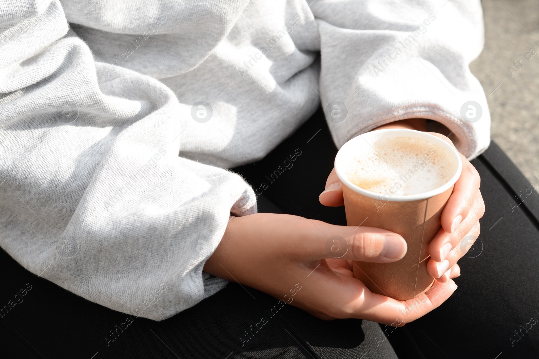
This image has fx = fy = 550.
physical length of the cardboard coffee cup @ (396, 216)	10.6 cm.
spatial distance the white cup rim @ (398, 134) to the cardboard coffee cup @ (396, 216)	6.0 cm.
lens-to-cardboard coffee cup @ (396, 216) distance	32.7 cm.
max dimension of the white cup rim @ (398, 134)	7.8 cm.
